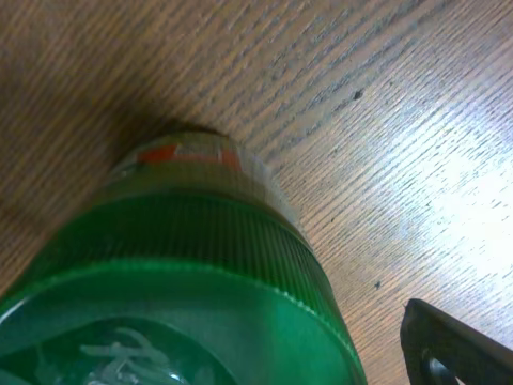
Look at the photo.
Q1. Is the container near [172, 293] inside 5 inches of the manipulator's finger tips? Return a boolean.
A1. True

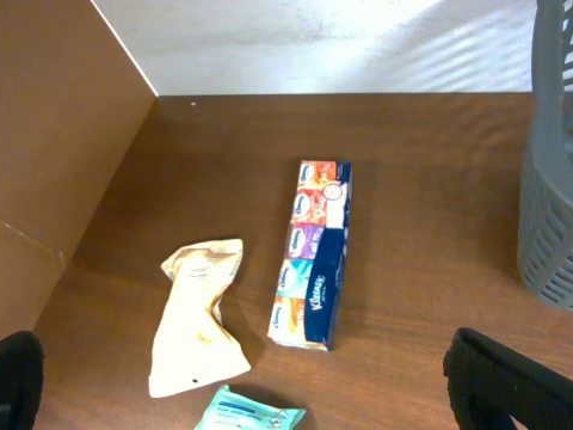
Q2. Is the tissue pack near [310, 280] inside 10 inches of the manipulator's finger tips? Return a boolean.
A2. False

